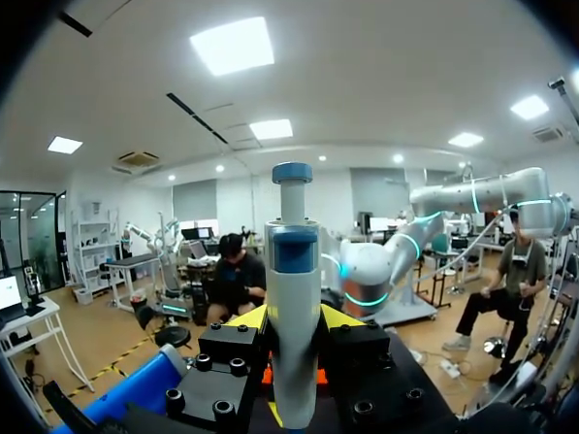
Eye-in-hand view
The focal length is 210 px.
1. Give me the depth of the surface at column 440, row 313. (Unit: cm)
180.4 centimetres
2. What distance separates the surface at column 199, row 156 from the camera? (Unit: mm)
3791 millimetres
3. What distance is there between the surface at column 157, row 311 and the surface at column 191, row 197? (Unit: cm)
408.2 centimetres
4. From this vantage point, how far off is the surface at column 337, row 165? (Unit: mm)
5151 millimetres
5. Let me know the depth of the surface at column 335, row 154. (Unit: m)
4.270 metres
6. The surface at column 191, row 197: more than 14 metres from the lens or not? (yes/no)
No
